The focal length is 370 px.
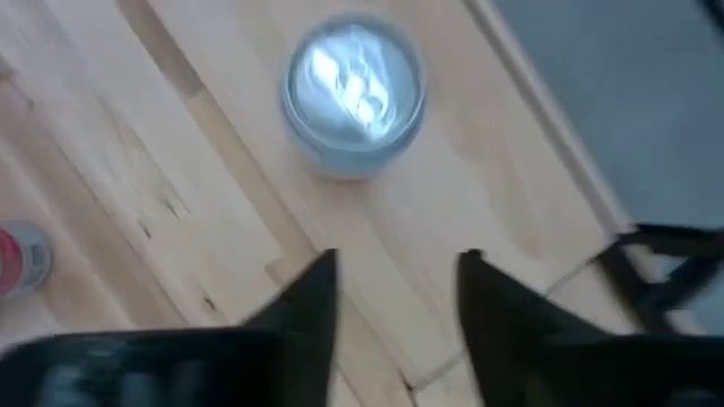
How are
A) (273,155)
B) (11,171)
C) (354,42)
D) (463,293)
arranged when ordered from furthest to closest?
(11,171) > (273,155) > (354,42) > (463,293)

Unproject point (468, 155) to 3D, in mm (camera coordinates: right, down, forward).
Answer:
(75, -37, 272)

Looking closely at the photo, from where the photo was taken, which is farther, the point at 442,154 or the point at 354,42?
the point at 442,154

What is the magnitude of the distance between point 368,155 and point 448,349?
16.9cm

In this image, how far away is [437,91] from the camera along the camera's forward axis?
271 mm

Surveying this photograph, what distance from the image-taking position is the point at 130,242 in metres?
0.290

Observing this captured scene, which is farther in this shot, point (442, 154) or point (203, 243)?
point (203, 243)

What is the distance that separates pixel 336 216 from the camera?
262 mm

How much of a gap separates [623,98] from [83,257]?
48.54 inches

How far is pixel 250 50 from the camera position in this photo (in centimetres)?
26.0

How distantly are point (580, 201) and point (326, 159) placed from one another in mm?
211

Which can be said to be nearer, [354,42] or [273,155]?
[354,42]

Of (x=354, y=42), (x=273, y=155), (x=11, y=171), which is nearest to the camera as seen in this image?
(x=354, y=42)

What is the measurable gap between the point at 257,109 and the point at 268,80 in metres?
0.022

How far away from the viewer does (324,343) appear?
75mm

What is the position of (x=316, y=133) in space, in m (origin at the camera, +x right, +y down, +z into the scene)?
(-0.024, -0.033, 0.172)

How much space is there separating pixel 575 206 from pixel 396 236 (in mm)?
140

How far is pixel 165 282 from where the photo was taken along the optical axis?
29.2 centimetres

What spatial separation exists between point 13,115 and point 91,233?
0.358ft

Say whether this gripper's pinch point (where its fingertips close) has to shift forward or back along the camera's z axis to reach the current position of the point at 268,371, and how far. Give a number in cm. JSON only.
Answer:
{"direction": "back", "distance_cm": 6.5}

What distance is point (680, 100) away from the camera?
102.0 centimetres

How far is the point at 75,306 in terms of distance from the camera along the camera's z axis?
28.5cm

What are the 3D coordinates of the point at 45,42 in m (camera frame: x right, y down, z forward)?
(-0.254, -0.129, 0.288)

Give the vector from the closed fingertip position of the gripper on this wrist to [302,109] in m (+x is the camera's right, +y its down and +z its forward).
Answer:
(-0.041, -0.063, 0.062)

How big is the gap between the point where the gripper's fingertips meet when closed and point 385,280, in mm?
159

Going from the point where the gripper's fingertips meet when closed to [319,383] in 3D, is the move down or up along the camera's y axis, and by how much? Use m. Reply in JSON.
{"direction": "down", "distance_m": 0.018}

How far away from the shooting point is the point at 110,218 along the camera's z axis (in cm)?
28.9
